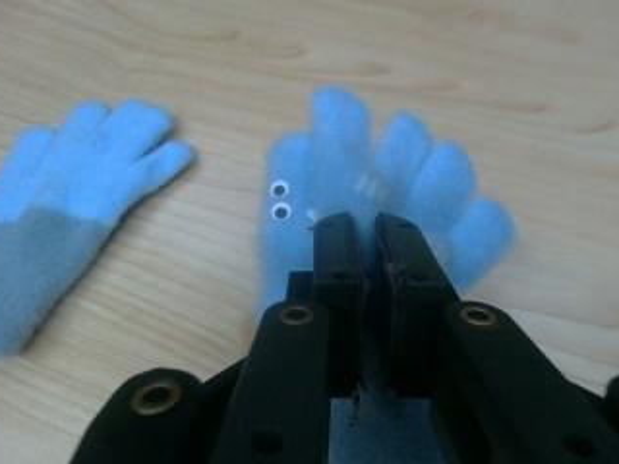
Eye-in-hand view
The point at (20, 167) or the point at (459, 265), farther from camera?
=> point at (20, 167)
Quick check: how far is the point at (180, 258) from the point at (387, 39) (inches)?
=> 6.7
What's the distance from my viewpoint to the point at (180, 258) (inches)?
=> 7.3
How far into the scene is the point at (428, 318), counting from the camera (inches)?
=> 3.0
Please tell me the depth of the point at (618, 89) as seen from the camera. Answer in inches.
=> 8.6
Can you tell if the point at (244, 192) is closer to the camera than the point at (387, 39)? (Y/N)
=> Y.
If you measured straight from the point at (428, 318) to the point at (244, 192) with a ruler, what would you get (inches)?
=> 5.4
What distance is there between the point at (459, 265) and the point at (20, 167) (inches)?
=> 8.0
